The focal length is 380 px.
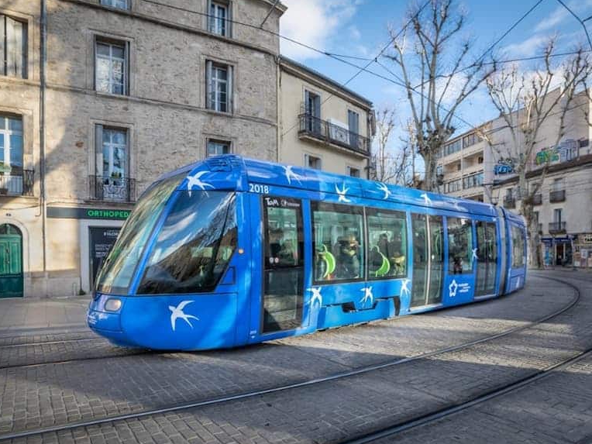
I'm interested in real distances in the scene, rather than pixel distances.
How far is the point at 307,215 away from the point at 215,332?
7.58ft

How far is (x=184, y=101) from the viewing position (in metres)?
16.2

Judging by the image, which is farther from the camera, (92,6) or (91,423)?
(92,6)

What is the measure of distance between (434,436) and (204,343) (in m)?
3.17

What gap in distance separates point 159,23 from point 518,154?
2964 centimetres

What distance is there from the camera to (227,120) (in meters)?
17.3

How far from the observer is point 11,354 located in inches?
230

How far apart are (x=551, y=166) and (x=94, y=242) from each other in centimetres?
4259

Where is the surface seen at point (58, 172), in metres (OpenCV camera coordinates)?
(-8.62, -1.80, 13.79)

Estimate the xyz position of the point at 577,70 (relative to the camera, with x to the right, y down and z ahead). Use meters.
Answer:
(19.06, -10.24, 26.42)

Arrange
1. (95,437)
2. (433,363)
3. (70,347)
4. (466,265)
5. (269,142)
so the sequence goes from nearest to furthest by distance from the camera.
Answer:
1. (95,437)
2. (433,363)
3. (70,347)
4. (466,265)
5. (269,142)

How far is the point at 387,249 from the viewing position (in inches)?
303

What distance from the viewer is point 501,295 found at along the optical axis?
1225 centimetres

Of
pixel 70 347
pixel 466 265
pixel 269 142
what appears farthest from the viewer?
pixel 269 142

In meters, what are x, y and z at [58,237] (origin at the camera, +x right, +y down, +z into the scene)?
(-8.58, 0.56, 13.70)

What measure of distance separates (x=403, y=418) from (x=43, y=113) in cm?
1524

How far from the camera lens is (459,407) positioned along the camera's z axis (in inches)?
152

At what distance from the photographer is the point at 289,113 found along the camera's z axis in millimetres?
19912

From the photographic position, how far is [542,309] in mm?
9968

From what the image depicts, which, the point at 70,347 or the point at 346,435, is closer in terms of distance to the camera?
the point at 346,435

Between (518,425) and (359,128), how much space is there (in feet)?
75.7

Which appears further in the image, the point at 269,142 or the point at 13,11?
the point at 269,142

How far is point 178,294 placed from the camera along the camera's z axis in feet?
16.6
